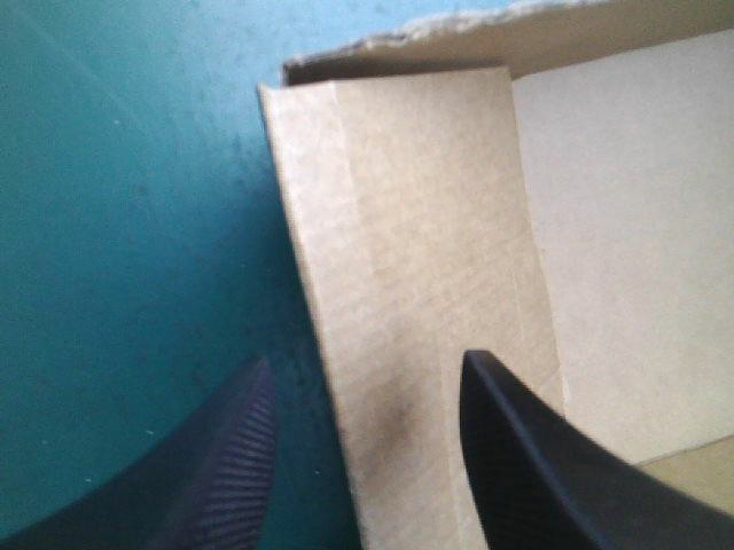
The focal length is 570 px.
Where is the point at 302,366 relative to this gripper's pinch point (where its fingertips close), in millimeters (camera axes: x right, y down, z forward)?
(-27, 18, 116)

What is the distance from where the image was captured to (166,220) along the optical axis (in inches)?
8.58

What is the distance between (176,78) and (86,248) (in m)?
0.072

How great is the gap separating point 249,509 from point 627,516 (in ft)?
0.198

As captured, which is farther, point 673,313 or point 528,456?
point 673,313

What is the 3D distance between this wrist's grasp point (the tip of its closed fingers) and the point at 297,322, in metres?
0.116

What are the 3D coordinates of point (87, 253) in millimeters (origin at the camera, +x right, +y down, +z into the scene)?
(-103, 3, 215)

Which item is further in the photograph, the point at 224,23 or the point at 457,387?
the point at 224,23

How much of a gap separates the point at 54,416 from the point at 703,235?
0.277 m

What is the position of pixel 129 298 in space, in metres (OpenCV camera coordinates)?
(-0.090, 0.020, 0.220)

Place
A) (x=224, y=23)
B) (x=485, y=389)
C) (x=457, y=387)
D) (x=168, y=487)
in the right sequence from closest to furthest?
(x=168, y=487)
(x=485, y=389)
(x=457, y=387)
(x=224, y=23)

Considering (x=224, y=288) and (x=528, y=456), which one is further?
(x=224, y=288)

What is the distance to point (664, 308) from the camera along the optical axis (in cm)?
25.1

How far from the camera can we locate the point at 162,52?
8.19 inches

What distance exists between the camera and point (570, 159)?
0.764 feet

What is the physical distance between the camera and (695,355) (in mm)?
257

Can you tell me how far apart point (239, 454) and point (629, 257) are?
0.206m

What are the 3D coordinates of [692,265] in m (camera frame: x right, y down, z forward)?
(0.143, 0.008, 0.249)

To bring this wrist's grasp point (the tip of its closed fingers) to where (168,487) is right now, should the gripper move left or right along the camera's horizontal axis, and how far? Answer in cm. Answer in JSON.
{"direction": "left", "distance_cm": 2.6}

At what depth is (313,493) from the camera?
24.6 cm

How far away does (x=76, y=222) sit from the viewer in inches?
8.39

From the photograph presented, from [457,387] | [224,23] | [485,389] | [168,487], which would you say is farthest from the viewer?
[224,23]

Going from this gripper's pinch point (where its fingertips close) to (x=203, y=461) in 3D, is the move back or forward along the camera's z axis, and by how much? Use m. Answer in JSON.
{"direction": "back", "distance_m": 0.042}

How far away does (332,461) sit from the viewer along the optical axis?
244 mm

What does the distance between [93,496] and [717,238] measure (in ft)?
0.855

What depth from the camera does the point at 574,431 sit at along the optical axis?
3.36 inches

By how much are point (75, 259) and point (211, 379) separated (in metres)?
0.070
